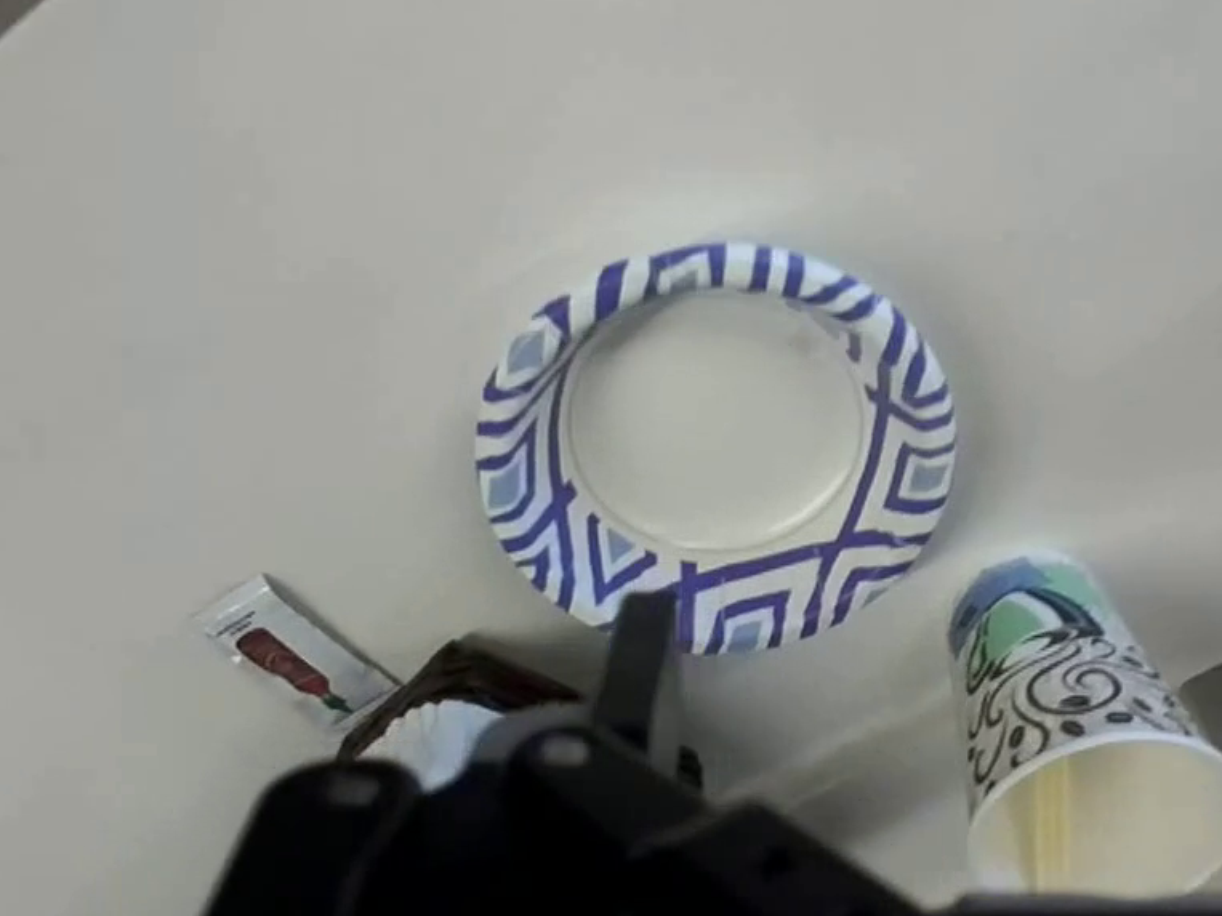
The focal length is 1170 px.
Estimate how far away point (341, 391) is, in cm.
38.2
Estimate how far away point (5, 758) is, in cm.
46.8
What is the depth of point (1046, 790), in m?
0.40
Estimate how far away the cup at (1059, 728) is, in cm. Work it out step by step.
Physical size ≈ 7.1 cm
Edge pixels: (964, 737), (1194, 716)
Size in the image = √((1194 − 964)² + (737 − 716)²) = 231 px
Depth = focal length × physical size / size in the image = 1170 × 7.1 / 231 = 36.0 cm
